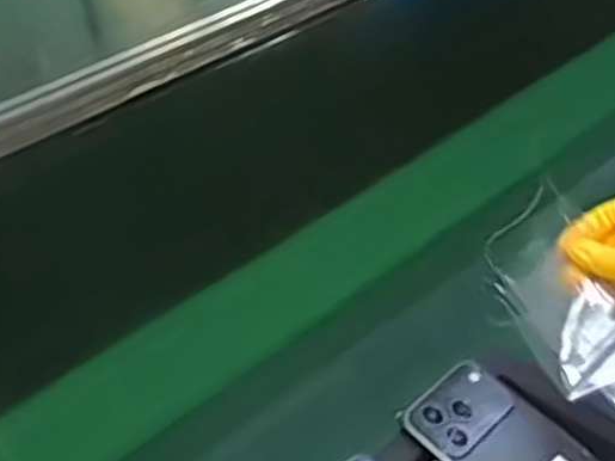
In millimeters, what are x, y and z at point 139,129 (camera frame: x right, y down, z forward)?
(-194, -116, 906)

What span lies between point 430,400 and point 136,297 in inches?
19.71

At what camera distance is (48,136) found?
0.874 m

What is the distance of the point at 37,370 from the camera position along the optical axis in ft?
2.889

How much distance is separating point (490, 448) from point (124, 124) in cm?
56.9

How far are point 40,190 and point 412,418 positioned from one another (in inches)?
21.28

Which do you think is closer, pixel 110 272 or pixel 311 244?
pixel 110 272

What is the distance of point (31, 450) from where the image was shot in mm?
843

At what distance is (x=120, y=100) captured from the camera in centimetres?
89.5

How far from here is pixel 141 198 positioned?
92.7 cm

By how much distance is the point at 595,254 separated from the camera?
522 mm

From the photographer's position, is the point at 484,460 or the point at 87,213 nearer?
the point at 484,460

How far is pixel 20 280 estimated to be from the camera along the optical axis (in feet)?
2.871

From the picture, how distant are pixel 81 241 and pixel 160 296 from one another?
11.5 centimetres

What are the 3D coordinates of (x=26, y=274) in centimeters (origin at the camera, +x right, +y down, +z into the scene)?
(-31.8, 4.9, 87.9)

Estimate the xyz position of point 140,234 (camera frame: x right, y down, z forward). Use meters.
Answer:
(-0.199, 0.005, 0.932)

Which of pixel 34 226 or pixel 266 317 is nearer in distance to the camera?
pixel 34 226

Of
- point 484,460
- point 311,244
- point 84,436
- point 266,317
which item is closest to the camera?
point 484,460

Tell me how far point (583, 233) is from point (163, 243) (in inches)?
21.23

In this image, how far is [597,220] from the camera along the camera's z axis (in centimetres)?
53.8

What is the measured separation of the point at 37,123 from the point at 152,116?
0.129m

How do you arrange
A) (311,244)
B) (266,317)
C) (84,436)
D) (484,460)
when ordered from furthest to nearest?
1. (311,244)
2. (266,317)
3. (84,436)
4. (484,460)

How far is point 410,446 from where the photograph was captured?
1.679 ft
